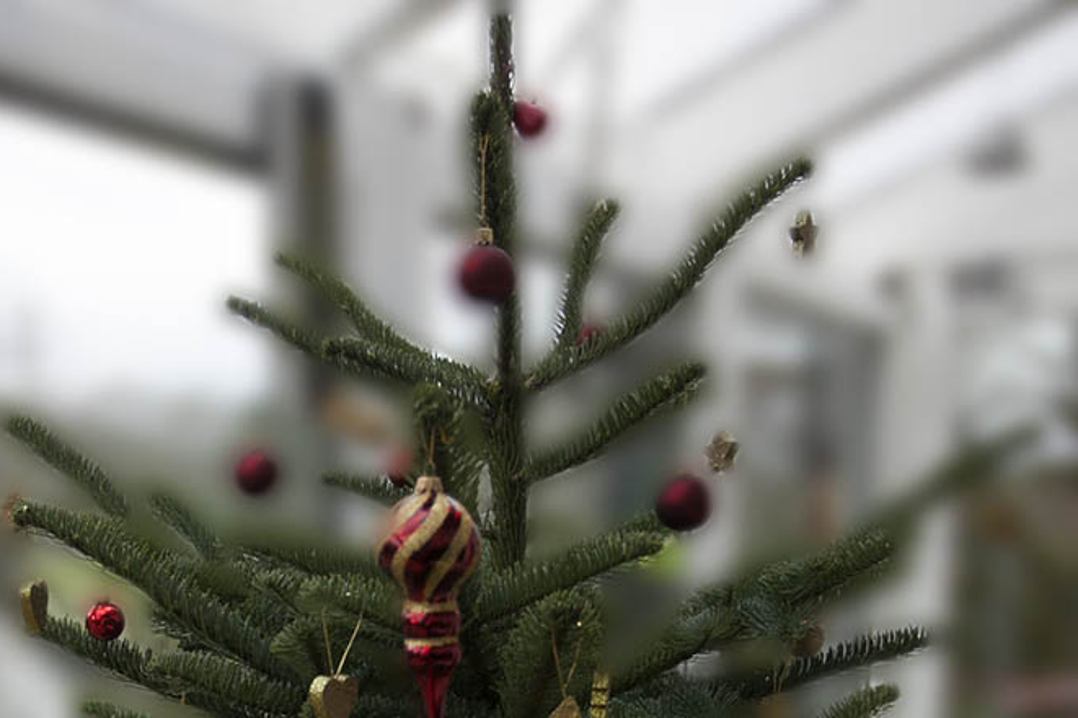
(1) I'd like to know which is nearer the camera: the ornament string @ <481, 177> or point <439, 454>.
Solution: Of the ornament string @ <481, 177> and point <439, 454>, nearest the camera position is point <439, 454>.
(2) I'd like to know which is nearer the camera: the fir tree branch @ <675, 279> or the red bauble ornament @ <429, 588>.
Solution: Of the fir tree branch @ <675, 279> and the red bauble ornament @ <429, 588>, nearest the camera position is the red bauble ornament.
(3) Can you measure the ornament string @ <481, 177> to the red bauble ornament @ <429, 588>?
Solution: Straight-line distance, the ornament string @ <481, 177> to the red bauble ornament @ <429, 588>: 10.0 inches.
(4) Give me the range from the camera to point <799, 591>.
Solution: In camera coordinates, point <799, 591> has a depth of 35.7 inches.
